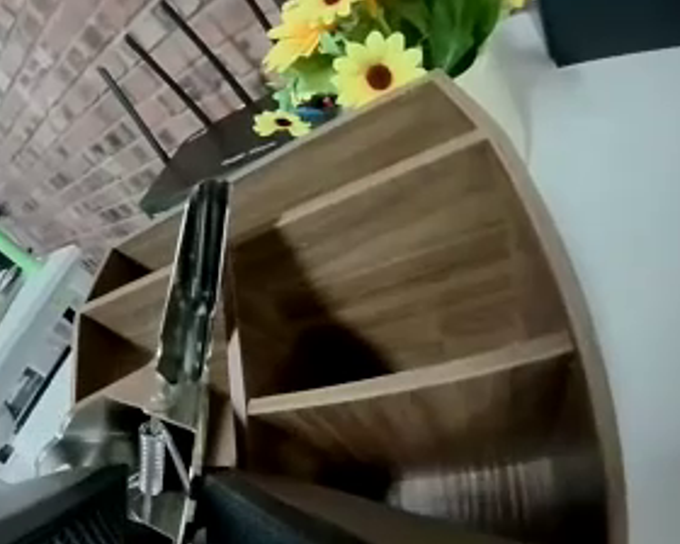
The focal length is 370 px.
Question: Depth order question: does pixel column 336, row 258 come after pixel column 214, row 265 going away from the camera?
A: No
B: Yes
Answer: B

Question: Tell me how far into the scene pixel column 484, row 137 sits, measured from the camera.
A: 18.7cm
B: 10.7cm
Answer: B

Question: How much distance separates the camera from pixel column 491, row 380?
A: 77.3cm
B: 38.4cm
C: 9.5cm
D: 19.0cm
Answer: C

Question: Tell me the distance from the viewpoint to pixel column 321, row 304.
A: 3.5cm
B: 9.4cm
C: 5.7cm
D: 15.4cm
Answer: D

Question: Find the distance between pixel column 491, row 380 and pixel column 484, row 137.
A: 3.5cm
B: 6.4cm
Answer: B

